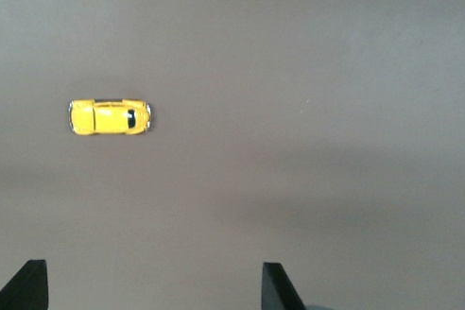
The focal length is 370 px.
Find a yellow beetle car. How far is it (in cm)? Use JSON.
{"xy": [90, 116], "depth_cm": 47.6}
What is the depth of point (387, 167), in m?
0.507
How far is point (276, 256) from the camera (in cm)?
53.4
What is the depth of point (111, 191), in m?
0.528
